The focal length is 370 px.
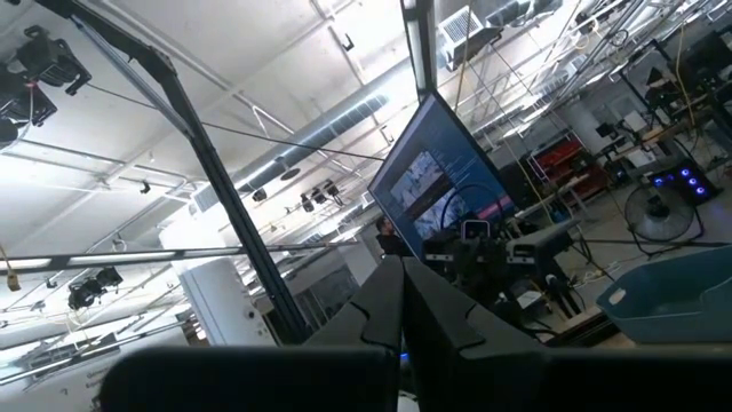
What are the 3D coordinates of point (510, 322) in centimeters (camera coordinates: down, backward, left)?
(21.9, -70.4, -27.4)

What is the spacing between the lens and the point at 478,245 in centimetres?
55.6

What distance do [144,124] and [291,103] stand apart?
1369mm

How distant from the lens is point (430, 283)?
0.281 feet

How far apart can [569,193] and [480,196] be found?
4.592m

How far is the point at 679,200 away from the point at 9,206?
233.54 inches

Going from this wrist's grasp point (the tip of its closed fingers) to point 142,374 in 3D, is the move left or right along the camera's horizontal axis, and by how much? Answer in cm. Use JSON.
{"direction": "left", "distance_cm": 3.2}

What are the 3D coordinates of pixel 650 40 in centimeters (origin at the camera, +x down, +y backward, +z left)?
(-213.6, -470.3, -363.0)

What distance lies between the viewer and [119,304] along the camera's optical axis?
494.2 centimetres

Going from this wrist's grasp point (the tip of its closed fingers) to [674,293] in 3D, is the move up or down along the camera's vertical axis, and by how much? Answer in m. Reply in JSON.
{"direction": "down", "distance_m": 0.128}

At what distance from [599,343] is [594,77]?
5.429 metres

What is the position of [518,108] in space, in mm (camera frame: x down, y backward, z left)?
(-1364, -5077, -2087)

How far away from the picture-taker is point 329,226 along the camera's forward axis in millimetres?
5269

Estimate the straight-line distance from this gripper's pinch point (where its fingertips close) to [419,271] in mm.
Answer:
16

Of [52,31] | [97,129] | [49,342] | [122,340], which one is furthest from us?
[122,340]

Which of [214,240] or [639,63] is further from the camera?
[639,63]

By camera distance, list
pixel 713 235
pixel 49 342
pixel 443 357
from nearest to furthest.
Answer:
pixel 443 357 → pixel 713 235 → pixel 49 342

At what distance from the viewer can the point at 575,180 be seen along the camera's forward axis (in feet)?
16.422

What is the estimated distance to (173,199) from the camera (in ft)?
13.161

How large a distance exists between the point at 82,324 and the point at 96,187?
2.552m

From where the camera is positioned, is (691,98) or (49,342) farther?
(49,342)

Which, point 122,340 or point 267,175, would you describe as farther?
point 122,340

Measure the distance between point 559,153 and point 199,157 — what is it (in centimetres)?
519.8

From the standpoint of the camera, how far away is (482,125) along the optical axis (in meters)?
5.016

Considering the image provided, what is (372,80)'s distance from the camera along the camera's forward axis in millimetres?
4074

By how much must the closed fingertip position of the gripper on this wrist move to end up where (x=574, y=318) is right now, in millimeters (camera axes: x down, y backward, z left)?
(233, -723, -459)

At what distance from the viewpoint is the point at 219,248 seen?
415.0 centimetres
